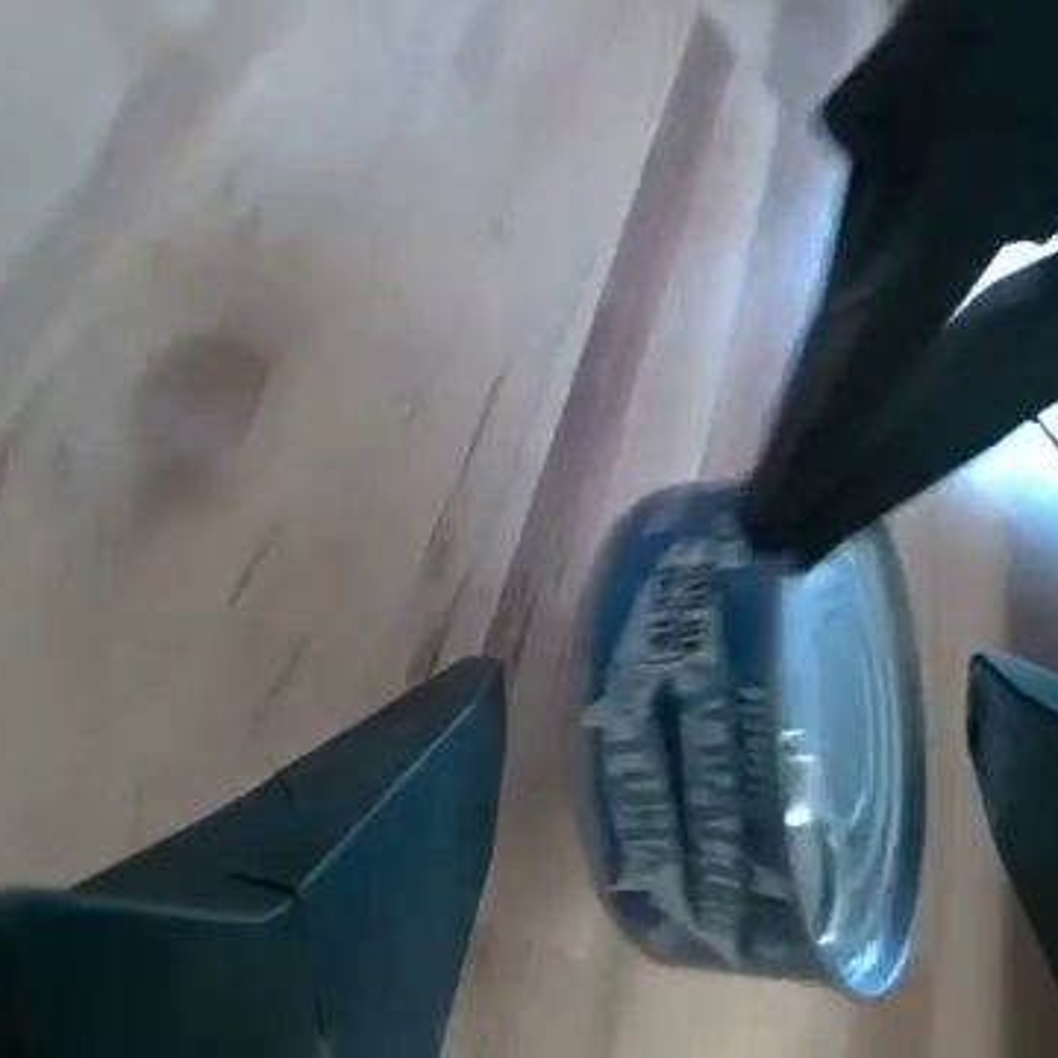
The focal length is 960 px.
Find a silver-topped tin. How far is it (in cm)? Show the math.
Location: (753, 768)
Opposite edges: (752, 556), (752, 971)
Apparent size = 971 − 556 = 415 px
True size ≈ 5.6 cm
Distance = focal length × true size ÷ apparent size = 960 × 5.6 ÷ 415 = 13.0 cm
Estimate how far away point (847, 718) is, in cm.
14.6
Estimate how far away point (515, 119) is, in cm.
23.3
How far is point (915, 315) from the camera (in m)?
0.128
